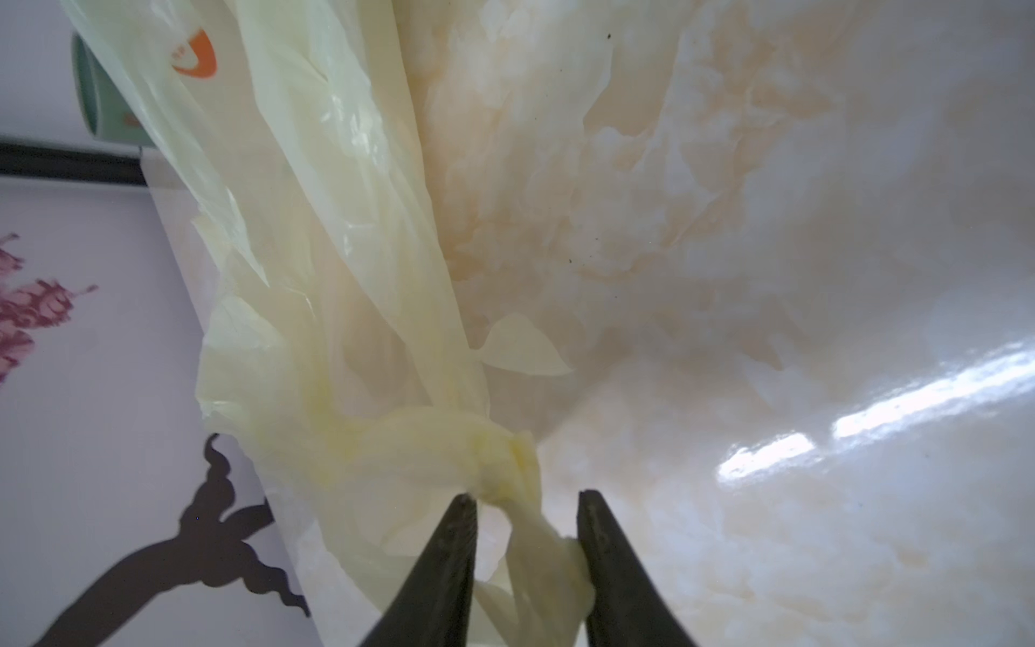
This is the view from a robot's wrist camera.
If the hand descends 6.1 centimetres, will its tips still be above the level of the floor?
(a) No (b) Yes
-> (b)
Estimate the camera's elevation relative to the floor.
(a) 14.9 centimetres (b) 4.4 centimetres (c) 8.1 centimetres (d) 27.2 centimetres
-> (a)
